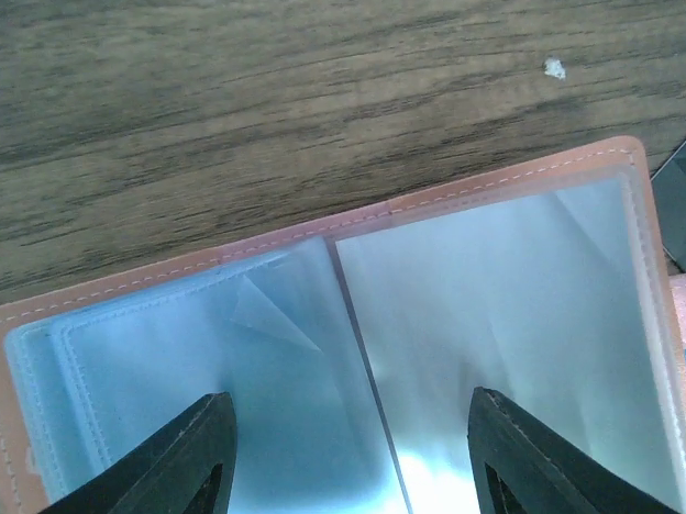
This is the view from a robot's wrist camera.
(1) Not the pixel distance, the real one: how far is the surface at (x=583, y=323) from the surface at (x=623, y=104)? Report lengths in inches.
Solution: about 2.5 inches
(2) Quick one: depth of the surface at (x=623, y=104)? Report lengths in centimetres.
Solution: about 11.6 centimetres
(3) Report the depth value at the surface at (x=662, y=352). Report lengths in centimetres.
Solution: about 10.2 centimetres
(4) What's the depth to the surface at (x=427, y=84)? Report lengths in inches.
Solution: about 4.3 inches
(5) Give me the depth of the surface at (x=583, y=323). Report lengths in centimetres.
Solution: about 10.0 centimetres
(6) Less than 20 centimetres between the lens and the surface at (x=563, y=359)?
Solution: yes
